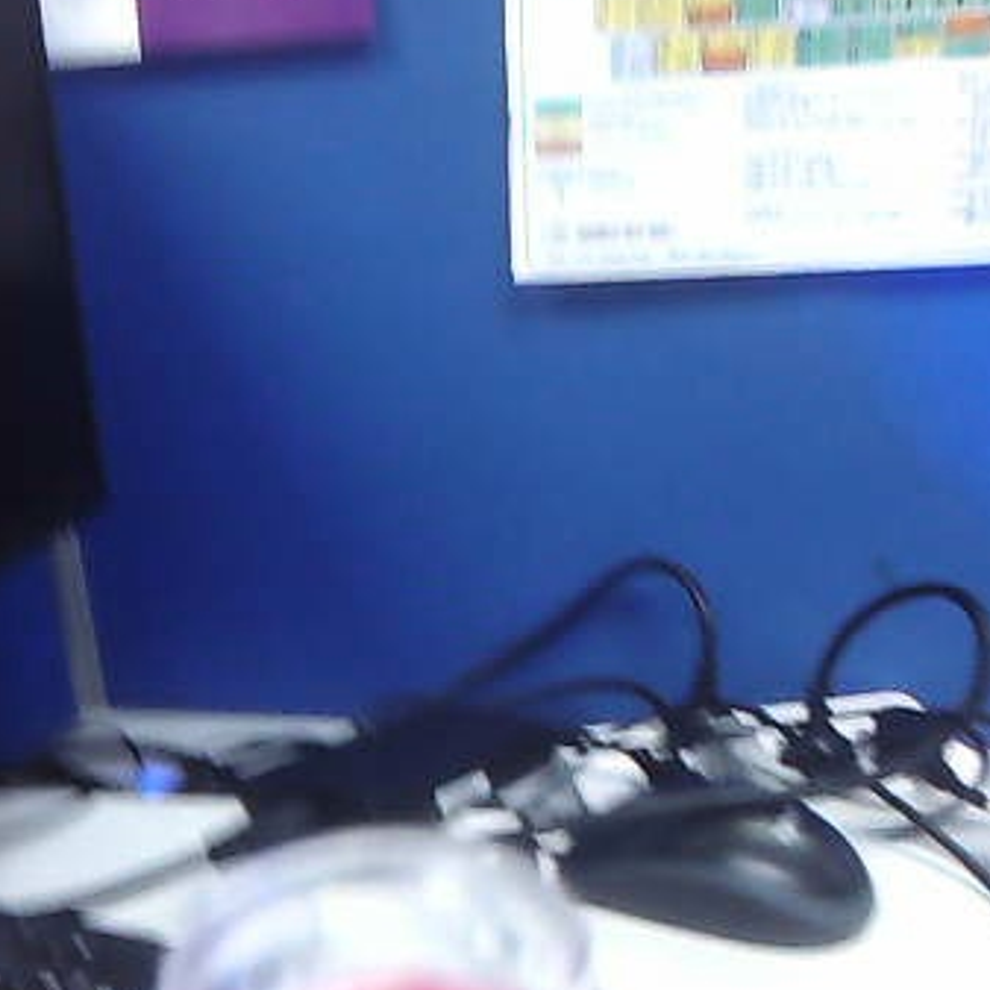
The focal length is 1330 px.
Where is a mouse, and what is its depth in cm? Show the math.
Pixel: (697, 859)
Edge pixels: (586, 825), (874, 897)
Size in the image = √((874 - 586)² + (897 - 825)²) = 297 px
Actual size ≈ 10.3 cm
Distance = focal length · actual size / size in the image = 1330 · 10.3 / 297 = 46.1 cm
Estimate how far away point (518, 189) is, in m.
0.618
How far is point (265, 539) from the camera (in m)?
0.713
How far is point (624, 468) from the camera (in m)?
0.657
